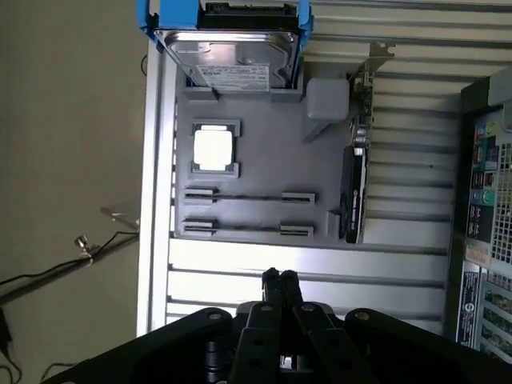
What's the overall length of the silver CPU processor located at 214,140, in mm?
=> I make the silver CPU processor located at 214,140 about 65mm.
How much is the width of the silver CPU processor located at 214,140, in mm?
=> roughly 47mm
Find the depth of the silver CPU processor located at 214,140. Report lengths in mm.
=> Approximately 346mm.
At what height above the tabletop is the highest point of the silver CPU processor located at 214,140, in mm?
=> It reaches 24mm.
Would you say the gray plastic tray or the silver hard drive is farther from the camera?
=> The gray plastic tray, I'd say.
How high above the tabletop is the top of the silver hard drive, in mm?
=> It reaches 153mm.
